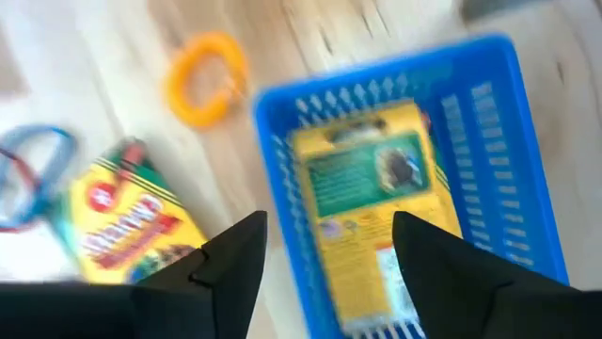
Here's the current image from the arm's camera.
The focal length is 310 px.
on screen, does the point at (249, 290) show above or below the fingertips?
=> Below.
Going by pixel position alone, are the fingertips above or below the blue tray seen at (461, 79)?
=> Below.
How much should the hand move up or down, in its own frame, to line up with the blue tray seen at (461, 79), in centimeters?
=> Up 4.6 centimeters.
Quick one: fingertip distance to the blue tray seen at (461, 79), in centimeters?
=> 9.9 centimeters.
